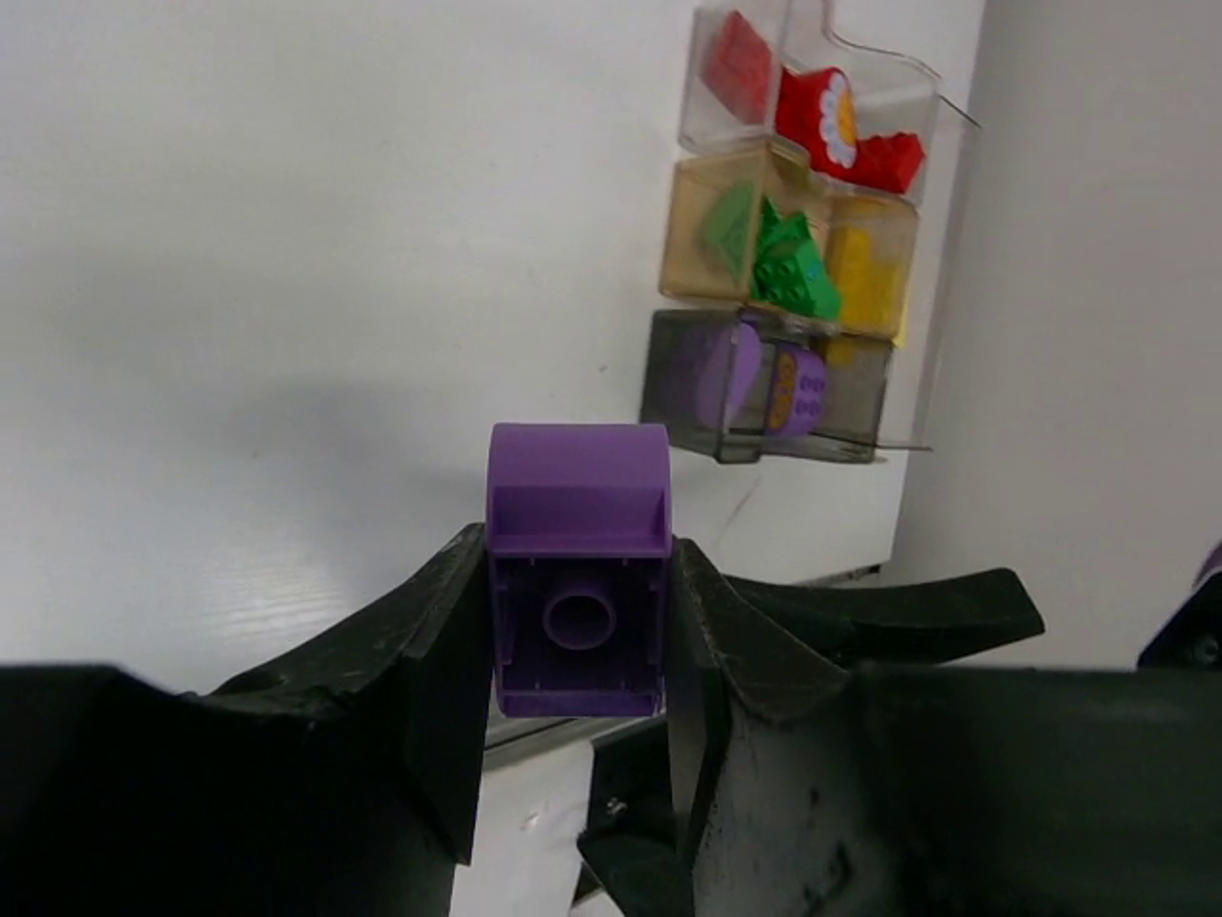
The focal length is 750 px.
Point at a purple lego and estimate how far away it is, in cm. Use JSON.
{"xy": [579, 495], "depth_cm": 12.8}
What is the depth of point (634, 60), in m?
0.377
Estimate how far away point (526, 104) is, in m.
0.342
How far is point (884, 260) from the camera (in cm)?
48.1
